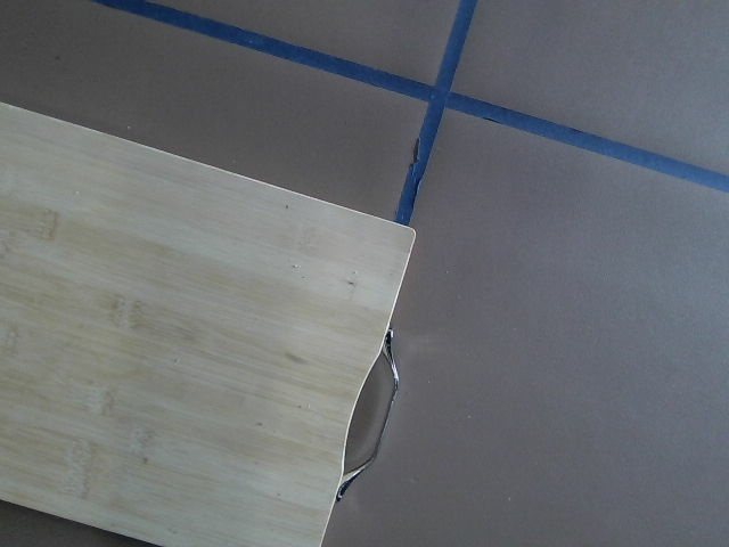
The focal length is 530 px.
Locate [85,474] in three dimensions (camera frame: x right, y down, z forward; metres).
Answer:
(-0.177, 0.128, 0.333)

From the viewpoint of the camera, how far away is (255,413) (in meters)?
0.331

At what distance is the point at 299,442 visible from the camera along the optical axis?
1.092 feet

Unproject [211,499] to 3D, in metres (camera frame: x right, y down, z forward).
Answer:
(-0.098, 0.145, 0.334)

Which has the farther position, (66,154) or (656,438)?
(656,438)

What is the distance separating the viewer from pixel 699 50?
1.103 ft

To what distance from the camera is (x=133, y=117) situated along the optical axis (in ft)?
1.094

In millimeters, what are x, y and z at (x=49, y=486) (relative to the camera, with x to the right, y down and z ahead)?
(-201, 136, 333)

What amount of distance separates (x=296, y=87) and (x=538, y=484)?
0.996 ft

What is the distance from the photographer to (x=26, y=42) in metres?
0.330

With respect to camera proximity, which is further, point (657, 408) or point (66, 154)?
point (657, 408)

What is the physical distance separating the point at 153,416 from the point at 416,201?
0.215 m

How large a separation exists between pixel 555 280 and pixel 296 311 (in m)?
0.168

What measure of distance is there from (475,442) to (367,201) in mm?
174

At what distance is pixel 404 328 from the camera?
342mm

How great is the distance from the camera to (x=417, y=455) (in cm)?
34.7

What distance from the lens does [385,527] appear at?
13.74 inches

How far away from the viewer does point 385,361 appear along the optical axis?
0.342 m

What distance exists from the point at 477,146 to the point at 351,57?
0.322 feet

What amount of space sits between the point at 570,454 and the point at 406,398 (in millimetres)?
116
